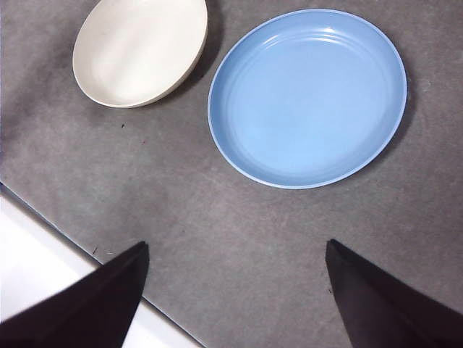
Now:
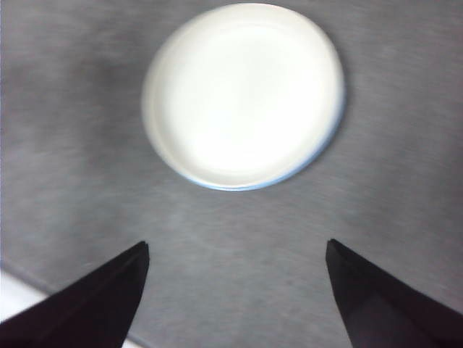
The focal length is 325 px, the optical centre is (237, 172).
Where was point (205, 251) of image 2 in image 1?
[246, 245]
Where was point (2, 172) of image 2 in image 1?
[59, 141]
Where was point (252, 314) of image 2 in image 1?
[287, 315]
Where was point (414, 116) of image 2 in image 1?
out of view
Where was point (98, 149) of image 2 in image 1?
[151, 129]
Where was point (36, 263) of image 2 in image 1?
[83, 232]
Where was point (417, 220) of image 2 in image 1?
out of view
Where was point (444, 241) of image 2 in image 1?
out of view
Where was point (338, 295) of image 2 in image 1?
on the gripper
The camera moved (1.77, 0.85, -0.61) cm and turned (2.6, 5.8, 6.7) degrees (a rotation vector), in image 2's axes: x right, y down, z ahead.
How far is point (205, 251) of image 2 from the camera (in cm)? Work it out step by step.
In image 1: (246, 245)
Lens distortion: small
Without the rotation = (246, 245) rotated by (-2.6, -5.8, -6.7) degrees = (222, 261)
Disparity in x = 222 - 205 = 17 px
Pixels from centre = 222 - 237 = -15 px
Depth = (focal length * move right - pixels from centre * move ahead) / disparity = (325 * 1.77 - (-15) * (-0.61)) / 17 = (575.25 - 9.15) / 17 = 566.1 / 17 = 33.3 cm
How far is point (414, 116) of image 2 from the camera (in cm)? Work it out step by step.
In image 1: out of view, so can't triangulate
Estimated depth: about 32.2 cm
